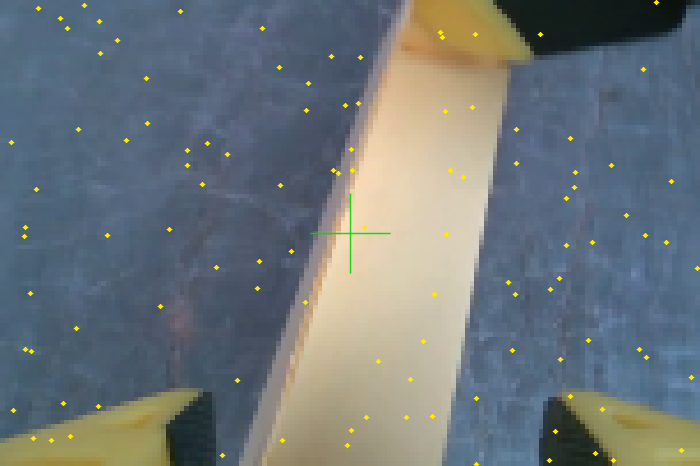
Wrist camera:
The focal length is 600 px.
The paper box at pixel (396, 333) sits 4.7 centimeters from the gripper's fingertips.
